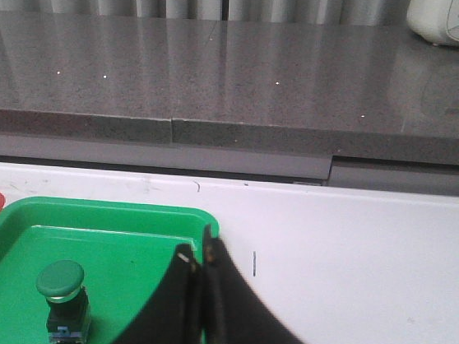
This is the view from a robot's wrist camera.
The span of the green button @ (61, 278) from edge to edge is 3.5 cm.
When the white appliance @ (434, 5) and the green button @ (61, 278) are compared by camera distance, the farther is the white appliance.
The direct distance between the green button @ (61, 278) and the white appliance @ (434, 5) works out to 85.9 cm.
